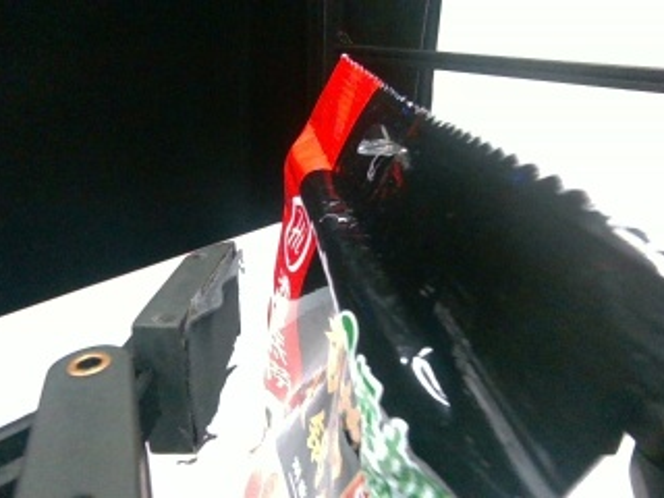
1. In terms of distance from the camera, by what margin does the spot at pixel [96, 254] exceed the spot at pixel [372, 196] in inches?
Roughly 38.1 inches
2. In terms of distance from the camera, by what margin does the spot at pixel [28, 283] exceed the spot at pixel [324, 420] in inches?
Roughly 33.5 inches
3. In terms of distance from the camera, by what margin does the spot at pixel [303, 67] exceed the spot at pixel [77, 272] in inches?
Roughly 10.2 inches
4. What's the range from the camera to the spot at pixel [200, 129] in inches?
Roughly 44.9 inches
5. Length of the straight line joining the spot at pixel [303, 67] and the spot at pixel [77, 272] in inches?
Roughly 32.3 inches
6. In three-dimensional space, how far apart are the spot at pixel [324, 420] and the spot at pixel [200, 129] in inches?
Roughly 44.3 inches
